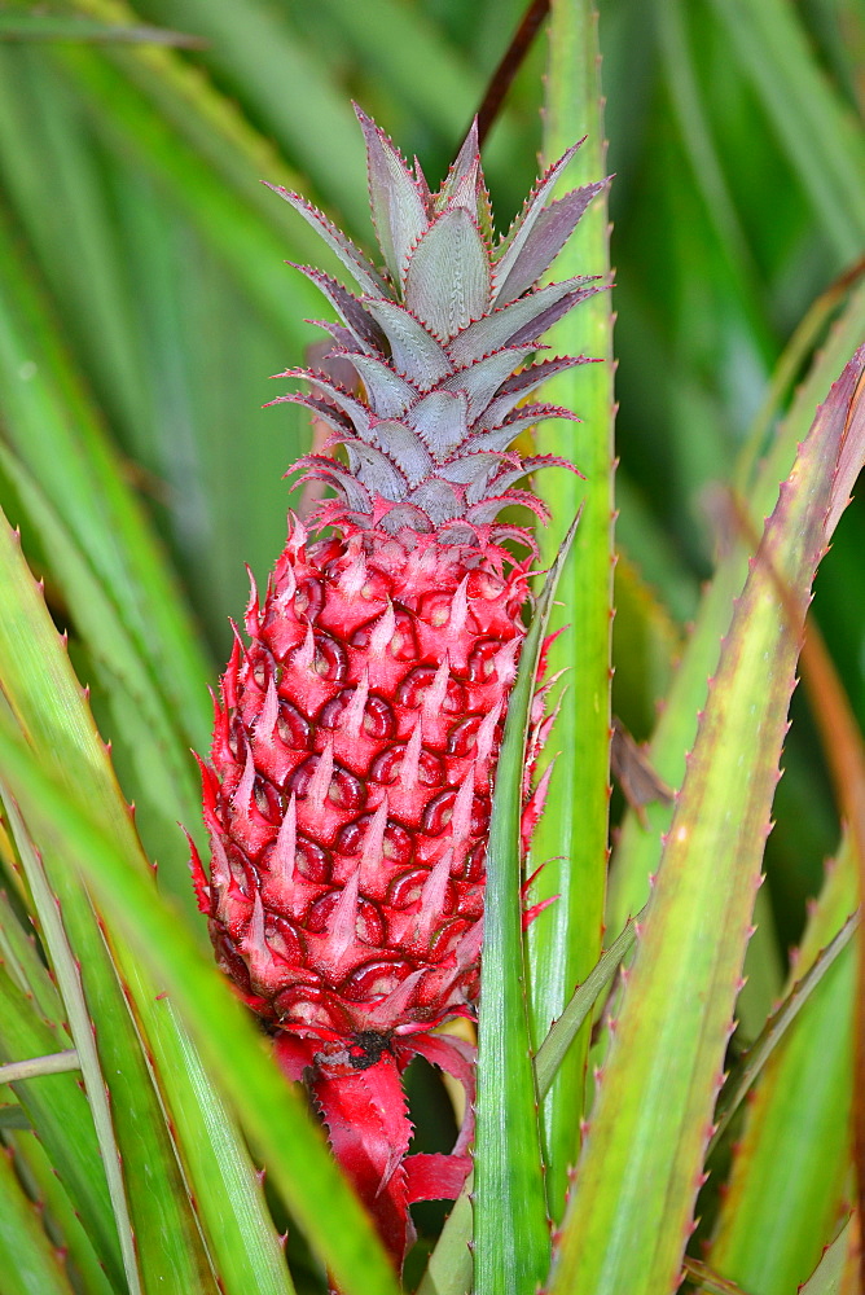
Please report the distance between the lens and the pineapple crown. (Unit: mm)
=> 372 millimetres
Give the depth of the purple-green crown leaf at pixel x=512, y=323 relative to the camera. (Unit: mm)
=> 378 millimetres
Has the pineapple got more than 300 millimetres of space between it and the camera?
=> yes
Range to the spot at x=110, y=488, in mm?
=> 482 millimetres
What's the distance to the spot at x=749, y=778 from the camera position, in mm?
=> 346 millimetres
